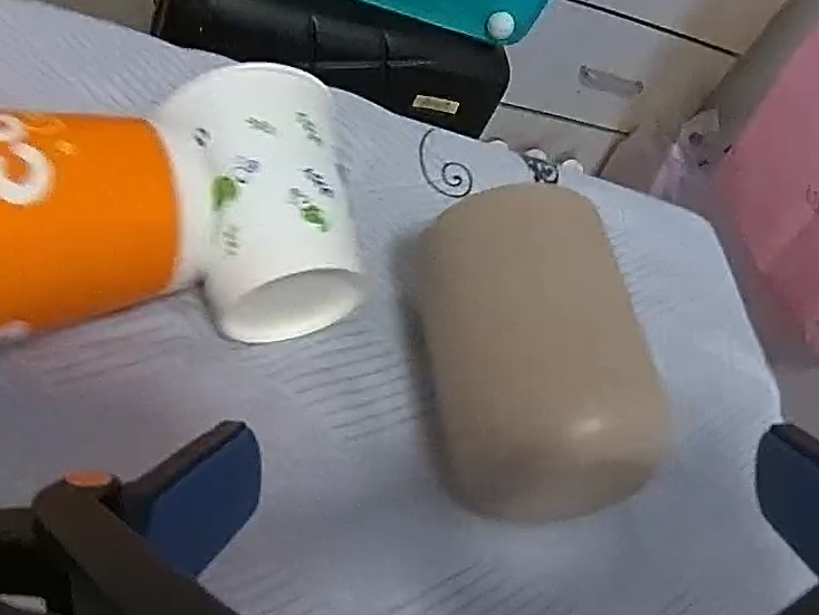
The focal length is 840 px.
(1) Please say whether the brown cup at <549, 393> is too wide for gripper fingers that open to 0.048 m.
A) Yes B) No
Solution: A
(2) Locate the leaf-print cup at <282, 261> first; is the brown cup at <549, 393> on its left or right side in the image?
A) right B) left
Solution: A
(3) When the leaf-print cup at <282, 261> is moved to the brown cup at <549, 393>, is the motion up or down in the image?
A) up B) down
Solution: B
